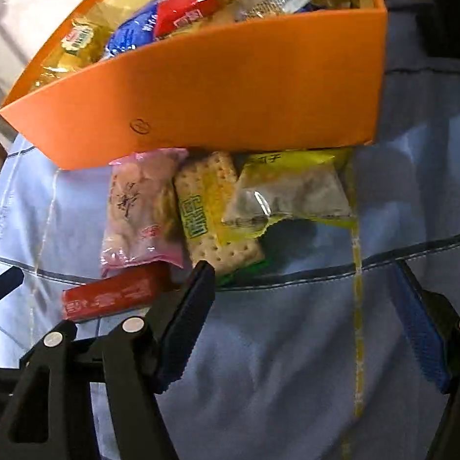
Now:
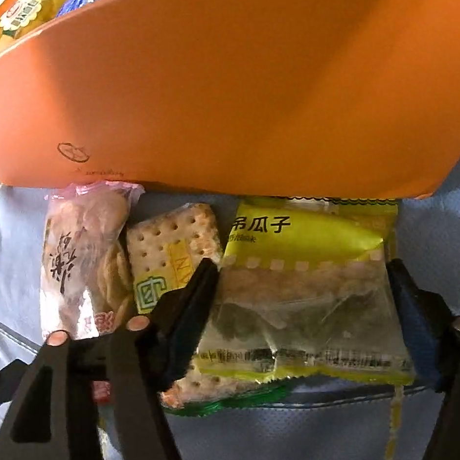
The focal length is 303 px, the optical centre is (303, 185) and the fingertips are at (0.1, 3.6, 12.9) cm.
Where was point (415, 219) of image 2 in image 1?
[366, 155]
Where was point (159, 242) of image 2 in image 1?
[196, 176]
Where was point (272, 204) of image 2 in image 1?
[270, 153]
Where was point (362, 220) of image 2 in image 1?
[325, 151]
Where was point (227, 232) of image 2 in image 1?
[241, 166]
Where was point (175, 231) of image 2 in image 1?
[207, 168]
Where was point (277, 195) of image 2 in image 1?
[273, 150]
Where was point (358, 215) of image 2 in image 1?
[322, 152]
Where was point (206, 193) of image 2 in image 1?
[226, 149]
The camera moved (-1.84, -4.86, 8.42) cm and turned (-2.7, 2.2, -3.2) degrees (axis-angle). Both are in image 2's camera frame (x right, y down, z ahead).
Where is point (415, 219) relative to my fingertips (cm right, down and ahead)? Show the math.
Match in image 1: (366, 155)
Lens distortion: small
With the camera's turn undone = (366, 155) rotated by (2.7, -2.2, 3.2) degrees = (356, 144)
Shift in y = 144 - 219 = -75 px
Pixels from centre = 144 - 185 = -41 px
Depth = (focal length * move down - pixels from centre * move ahead) / shift = (303 * (-4.86) - (-41) * 8.42) / (-75) = (-1472.58 - (-345.22)) / (-75) = -1127.36 / (-75) = 15.0 cm
Right of the camera: about 5.8 cm
Down from the camera: about 1.8 cm
From the fingertips = (right, down, depth) - fingertips = (5.8, 1.8, 15.0) - (0.1, 3.6, 12.9) = (5.7, -1.8, 2.1) cm
Would the fingertips close on that exact spot? no
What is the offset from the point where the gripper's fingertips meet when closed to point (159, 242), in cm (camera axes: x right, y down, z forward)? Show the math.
Match in image 1: (196, 176)
Lens distortion: noticeable, but triangulation still works here
With the camera's turn undone = (196, 176) rotated by (2.7, -2.2, 3.2) degrees = (183, 155)
Shift in y = 155 - 242 = -87 px
Pixels from centre = 155 - 185 = -30 px
Depth = (focal length * move down - pixels from centre * move ahead) / shift = (303 * (-4.86) - (-30) * 8.42) / (-87) = (-1472.58 - (-252.6)) / (-87) = -1219.98 / (-87) = 14.0 cm
Right of the camera: about -7.3 cm
Down from the camera: about 2.9 cm
From the fingertips = (right, down, depth) - fingertips = (-7.3, 2.9, 14.0) - (0.1, 3.6, 12.9) = (-7.4, -0.7, 1.1) cm
Would the fingertips close on that exact spot? no
